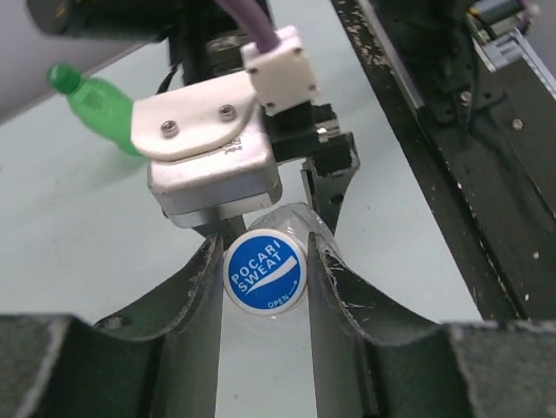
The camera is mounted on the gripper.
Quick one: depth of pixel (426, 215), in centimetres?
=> 41.3 cm
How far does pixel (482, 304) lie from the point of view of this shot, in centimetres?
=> 37.2 cm
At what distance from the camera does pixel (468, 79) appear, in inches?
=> 16.7 in
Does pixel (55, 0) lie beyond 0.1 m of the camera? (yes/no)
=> yes
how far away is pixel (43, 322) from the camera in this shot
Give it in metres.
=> 0.035 m
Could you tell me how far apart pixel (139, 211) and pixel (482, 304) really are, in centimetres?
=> 40.9 cm
